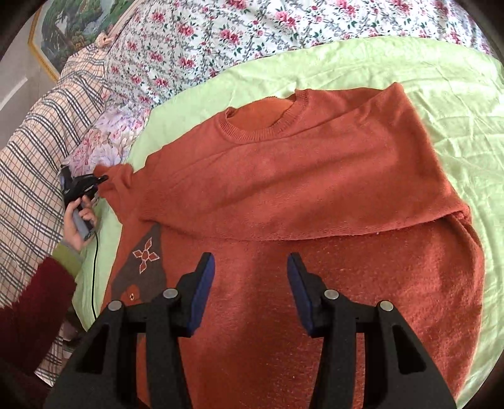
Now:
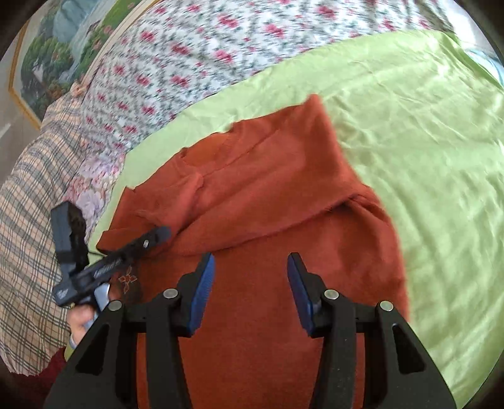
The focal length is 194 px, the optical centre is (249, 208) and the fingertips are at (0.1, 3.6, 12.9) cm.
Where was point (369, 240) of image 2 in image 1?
[466, 262]
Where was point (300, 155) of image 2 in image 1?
[384, 148]
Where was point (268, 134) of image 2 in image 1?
[342, 112]
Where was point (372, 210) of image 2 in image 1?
[469, 231]
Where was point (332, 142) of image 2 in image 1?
[428, 142]
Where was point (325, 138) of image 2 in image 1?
[417, 135]
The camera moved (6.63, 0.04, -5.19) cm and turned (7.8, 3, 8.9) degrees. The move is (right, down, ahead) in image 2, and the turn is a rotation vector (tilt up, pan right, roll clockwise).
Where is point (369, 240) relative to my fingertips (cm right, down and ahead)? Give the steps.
Match in image 1: (466, 262)
Lens distortion: too large to triangulate
Estimated depth ≈ 11.8 cm
Right of the camera ≈ 8.5 cm
Down from the camera ≈ 2.3 cm
From the fingertips = (right, down, depth) - fingertips = (8.5, 2.3, 11.8) - (0.1, 3.6, 12.9) = (8.4, -1.3, -1.1) cm
Would closing now pinch that exact spot? no
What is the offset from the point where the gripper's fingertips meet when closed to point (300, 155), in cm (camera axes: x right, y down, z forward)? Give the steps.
Match in image 1: (384, 148)
Lens distortion: too large to triangulate
Estimated depth ≈ 21.8 cm
Right of the camera ≈ 6.0 cm
Down from the camera ≈ -6.2 cm
From the fingertips = (right, down, depth) - fingertips = (6.0, -6.2, 21.8) - (0.1, 3.6, 12.9) = (5.9, -9.8, 8.9) cm
Would closing now pinch that exact spot? no
